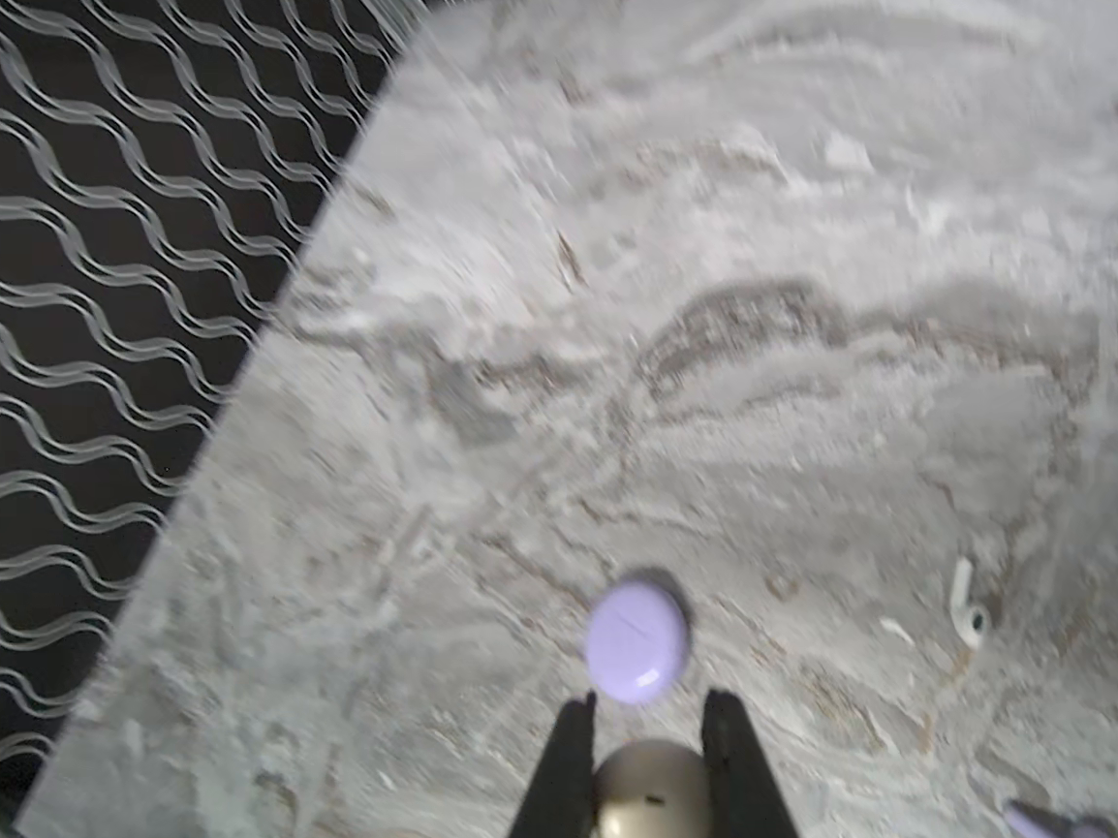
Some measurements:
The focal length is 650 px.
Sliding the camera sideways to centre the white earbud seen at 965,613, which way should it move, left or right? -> right
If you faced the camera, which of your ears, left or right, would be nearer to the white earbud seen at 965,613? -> left
